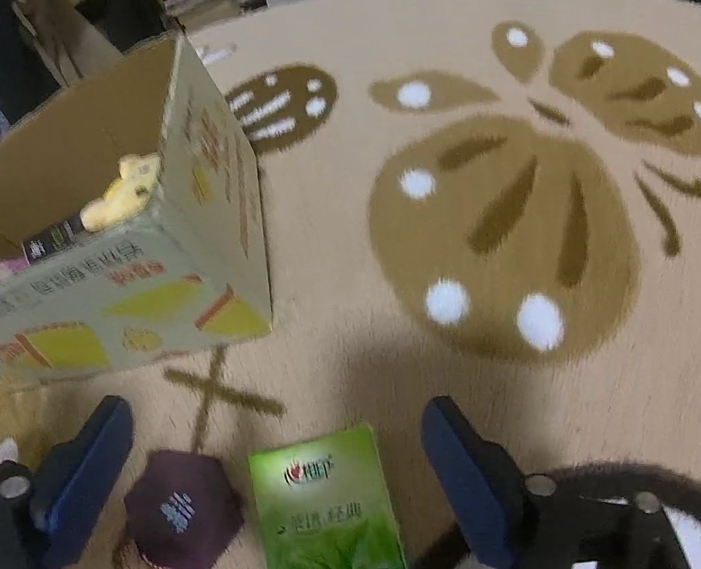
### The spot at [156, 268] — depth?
5.7 inches.

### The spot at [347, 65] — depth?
12.4 inches.

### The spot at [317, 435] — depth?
7.2 inches.

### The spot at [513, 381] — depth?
6.8 inches.

